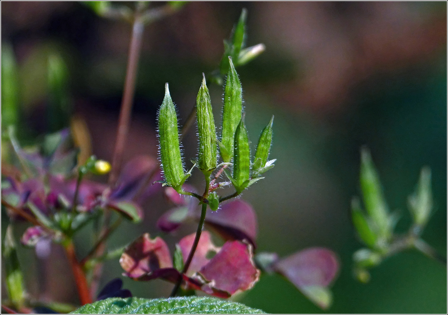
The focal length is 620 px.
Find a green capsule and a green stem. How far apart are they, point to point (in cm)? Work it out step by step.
Green capsule: pixel (231, 112), depth ~ 8.3 cm
Green stem: pixel (192, 250), depth ~ 8.7 cm
Offset in the image plane ~ 2.0 cm
Depth offset = 8.7 - 8.3 = 0.4 cm
Straight-line distance = sqrt(offset in the image plane**2 + depth offset**2) = sqrt(2.0**2 + 0.4**2) = 2.0 cm
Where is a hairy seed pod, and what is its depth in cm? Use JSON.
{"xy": [169, 143], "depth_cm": 8.3}
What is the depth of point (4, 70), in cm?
12.8
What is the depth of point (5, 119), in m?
0.127
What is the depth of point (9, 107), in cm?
12.8
